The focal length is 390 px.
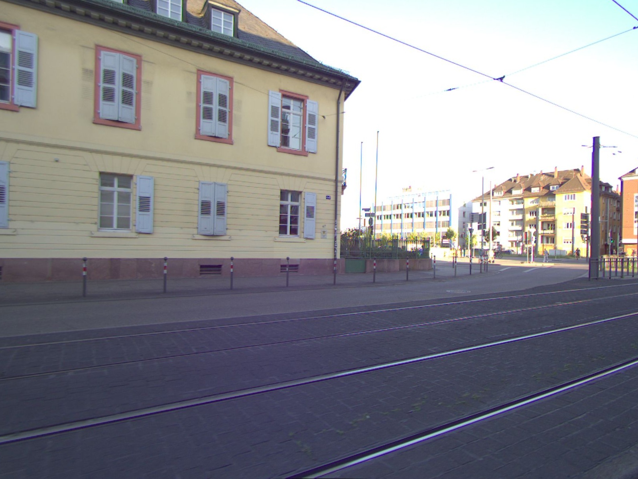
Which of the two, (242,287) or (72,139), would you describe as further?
(72,139)

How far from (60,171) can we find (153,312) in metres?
8.13

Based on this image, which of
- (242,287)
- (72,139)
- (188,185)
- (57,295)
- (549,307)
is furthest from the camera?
(188,185)

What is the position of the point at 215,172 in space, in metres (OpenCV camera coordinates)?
(-4.16, -2.58, 15.87)

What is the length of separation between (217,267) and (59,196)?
5.92 metres

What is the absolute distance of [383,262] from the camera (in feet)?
66.8

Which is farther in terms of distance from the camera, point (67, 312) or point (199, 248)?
point (199, 248)

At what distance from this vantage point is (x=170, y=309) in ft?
28.2

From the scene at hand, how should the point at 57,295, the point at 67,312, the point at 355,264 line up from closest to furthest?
1. the point at 67,312
2. the point at 57,295
3. the point at 355,264

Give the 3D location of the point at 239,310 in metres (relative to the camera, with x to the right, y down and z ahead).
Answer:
(-1.75, 1.50, 8.57)

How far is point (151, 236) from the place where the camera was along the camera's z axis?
48.2 feet

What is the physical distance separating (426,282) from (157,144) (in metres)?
11.4

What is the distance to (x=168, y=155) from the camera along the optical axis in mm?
14891

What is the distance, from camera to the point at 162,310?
835 cm

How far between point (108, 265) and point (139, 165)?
3.63 meters

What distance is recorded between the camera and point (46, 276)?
513 inches

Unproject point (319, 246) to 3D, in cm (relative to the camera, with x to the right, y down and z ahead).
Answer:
(5, 32, 1841)

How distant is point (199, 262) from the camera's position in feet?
51.6

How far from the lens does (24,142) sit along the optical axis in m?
12.7

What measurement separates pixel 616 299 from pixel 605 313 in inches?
106

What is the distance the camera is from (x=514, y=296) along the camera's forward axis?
1087cm

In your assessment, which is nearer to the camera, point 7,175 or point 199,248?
point 7,175

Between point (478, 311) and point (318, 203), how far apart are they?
36.1ft
